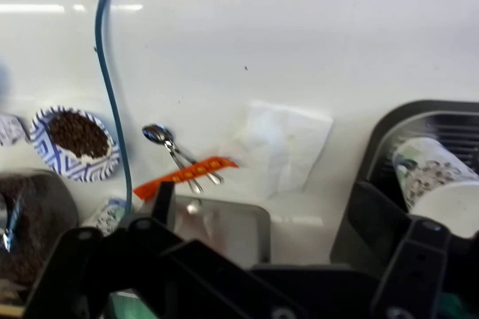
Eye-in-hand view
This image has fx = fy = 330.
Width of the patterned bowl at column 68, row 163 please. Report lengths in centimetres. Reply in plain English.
The real-world width of the patterned bowl at column 68, row 163 is close to 15.3cm.
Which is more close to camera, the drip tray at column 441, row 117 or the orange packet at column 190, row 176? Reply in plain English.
Measured from the camera, the closer of the drip tray at column 441, row 117 and the orange packet at column 190, row 176 is the drip tray.
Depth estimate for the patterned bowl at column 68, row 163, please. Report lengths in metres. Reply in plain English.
The patterned bowl at column 68, row 163 is at a depth of 0.584m.
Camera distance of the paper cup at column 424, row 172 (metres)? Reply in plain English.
The depth of the paper cup at column 424, row 172 is 0.368m.
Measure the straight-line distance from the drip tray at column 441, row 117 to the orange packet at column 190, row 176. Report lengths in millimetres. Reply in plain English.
Taking depth into account, the drip tray at column 441, row 117 and the orange packet at column 190, row 176 are 365mm apart.
